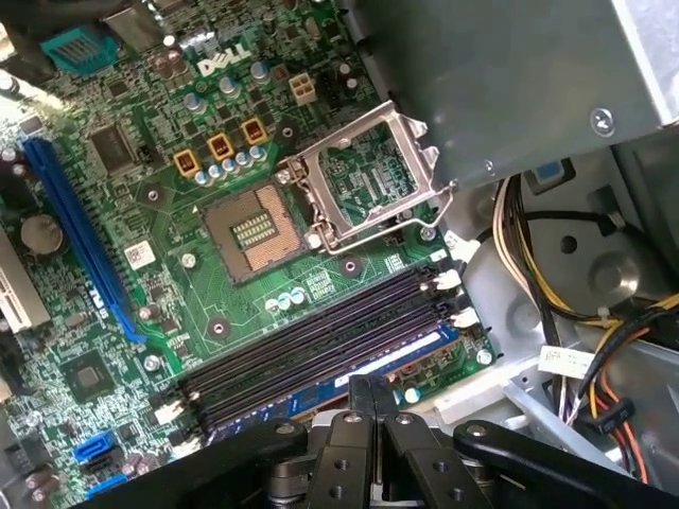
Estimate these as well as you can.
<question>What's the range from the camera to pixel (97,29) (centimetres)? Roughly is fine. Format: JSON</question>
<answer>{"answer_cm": 18}</answer>
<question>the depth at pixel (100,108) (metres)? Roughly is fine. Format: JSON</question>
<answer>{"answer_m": 0.21}</answer>
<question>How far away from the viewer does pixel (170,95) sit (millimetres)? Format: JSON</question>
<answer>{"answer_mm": 207}</answer>
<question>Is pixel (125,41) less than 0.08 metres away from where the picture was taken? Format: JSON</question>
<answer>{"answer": false}</answer>
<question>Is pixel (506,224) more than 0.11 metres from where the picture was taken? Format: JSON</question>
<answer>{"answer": true}</answer>
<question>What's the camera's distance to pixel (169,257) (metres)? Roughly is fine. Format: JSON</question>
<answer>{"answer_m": 0.21}</answer>
